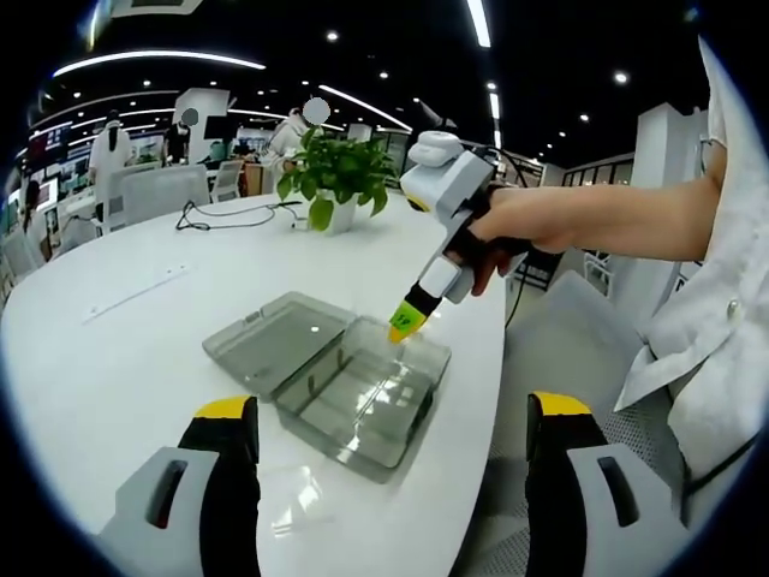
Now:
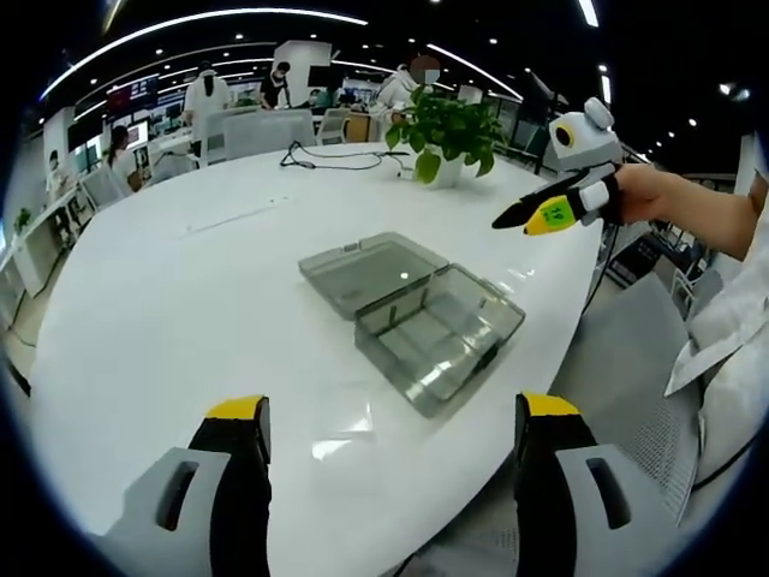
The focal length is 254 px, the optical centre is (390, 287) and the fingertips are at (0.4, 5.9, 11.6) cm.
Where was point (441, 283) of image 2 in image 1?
[354, 338]
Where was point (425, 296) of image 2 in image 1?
[341, 356]
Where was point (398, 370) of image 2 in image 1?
[332, 445]
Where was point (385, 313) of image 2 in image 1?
[302, 385]
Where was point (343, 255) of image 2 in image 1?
[246, 327]
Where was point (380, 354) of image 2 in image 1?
[308, 431]
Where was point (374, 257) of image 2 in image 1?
[279, 323]
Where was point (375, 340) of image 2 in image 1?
[298, 419]
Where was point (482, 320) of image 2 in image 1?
[406, 367]
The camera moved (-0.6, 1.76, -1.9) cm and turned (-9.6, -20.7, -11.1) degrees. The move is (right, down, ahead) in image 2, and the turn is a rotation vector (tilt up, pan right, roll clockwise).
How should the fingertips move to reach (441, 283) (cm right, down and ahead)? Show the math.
In image 1: (354, 338)
Lens distortion: too large to triangulate
Depth ≈ 31.7 cm
Right of the camera = (x − centre x) × depth ÷ focal length = (441 − 390) × 31.7 ÷ 254 = 6.4 cm
Down from the camera = (y − centre y) × depth ÷ focal length = (283 − 287) × 31.7 ÷ 254 = -0.5 cm
From the fingertips = (right, down, depth) − fingertips = (6.4, -0.5, 31.7) − (0.4, 5.9, 11.6) = (6.0, -6.4, 20.1) cm
Is that point where the fingertips would close? no
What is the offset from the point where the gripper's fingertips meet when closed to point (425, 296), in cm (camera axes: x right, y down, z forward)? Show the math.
In image 1: (341, 356)
Lens distortion: too large to triangulate
Depth ≈ 30.6 cm
Right of the camera = (x − centre x) × depth ÷ focal length = (425 − 390) × 30.6 ÷ 254 = 4.2 cm
Down from the camera = (y − centre y) × depth ÷ focal length = (296 − 287) × 30.6 ÷ 254 = 1.1 cm
From the fingertips = (right, down, depth) − fingertips = (4.2, 1.1, 30.6) − (0.4, 5.9, 11.6) = (3.8, -4.8, 19.0) cm
Is that point where the fingertips would close? no
